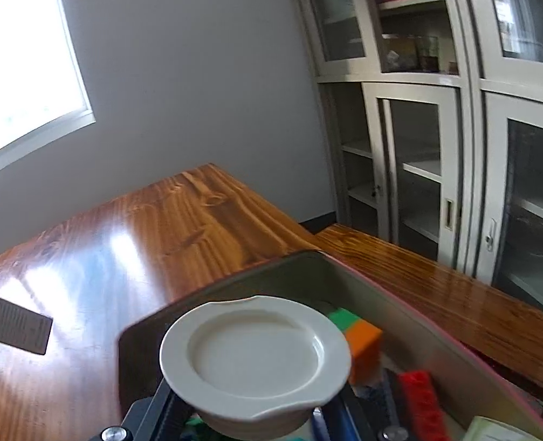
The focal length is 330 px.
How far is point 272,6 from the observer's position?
1273 mm

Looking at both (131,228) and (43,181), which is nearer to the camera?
(131,228)

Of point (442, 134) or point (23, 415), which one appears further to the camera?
point (442, 134)

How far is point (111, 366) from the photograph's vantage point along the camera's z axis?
0.860 ft

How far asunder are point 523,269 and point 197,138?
130.9 cm

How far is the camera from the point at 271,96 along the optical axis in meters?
1.415

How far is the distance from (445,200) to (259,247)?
81.3 cm

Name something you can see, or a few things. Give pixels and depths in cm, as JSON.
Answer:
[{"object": "open pink storage box", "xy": [448, 343], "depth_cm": 16.1}, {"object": "wooden bench", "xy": [475, 307], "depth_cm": 63.7}, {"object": "small white dish", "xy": [254, 349], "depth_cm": 10.4}]

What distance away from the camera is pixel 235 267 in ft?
1.248

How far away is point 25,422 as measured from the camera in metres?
0.204

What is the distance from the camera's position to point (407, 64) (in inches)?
46.73

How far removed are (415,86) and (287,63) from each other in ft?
2.154

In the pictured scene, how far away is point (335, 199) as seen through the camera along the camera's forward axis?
66.53 inches

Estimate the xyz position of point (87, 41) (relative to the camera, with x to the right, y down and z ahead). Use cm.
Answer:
(-70.5, -76.9, 105.3)

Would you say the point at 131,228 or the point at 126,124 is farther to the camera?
the point at 126,124

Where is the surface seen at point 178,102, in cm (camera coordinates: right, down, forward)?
(-37.2, -50.2, 128.5)

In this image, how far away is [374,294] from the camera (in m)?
0.221

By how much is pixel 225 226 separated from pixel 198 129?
979mm
